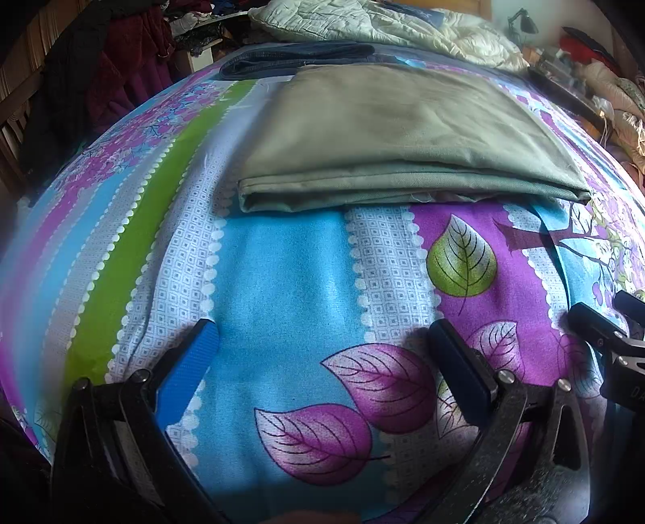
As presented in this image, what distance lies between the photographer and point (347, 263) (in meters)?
0.121

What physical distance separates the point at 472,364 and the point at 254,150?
0.526ft

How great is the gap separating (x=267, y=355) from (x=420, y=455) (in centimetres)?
7.5

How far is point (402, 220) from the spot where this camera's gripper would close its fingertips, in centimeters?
7.4

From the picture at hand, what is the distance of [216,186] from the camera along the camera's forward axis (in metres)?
0.152

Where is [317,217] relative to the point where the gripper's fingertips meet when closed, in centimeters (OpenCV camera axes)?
(-0.1, -5.9, 0.7)

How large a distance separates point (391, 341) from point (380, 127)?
13.7 cm

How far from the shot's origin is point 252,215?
140 mm

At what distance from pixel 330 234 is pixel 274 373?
7.5 cm

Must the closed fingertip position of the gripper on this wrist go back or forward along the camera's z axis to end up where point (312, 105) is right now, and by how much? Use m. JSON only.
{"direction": "forward", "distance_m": 0.054}

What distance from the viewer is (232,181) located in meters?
0.157

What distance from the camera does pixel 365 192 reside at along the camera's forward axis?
0.429 ft

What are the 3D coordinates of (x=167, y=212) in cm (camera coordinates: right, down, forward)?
(-10.5, -3.3, 14.5)

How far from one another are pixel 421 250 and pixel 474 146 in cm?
8.3

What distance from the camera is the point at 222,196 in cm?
14.8

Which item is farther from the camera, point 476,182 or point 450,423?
point 476,182

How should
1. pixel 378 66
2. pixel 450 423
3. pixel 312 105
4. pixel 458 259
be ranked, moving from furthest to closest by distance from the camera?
pixel 378 66 → pixel 312 105 → pixel 458 259 → pixel 450 423

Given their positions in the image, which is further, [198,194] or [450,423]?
[198,194]

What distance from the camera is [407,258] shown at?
12.2cm

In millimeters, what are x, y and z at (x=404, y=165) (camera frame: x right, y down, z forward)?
(47, -53, 126)

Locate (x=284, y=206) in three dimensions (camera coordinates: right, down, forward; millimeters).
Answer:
(-20, -30, 134)

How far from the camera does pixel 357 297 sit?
0.363ft

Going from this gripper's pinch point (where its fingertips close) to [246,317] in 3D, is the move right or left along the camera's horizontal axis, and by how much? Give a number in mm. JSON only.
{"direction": "left", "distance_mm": 33}

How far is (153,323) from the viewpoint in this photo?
9.9 cm

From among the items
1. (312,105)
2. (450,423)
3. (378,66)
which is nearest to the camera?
(450,423)

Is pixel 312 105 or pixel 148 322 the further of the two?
pixel 312 105

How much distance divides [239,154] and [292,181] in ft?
0.250
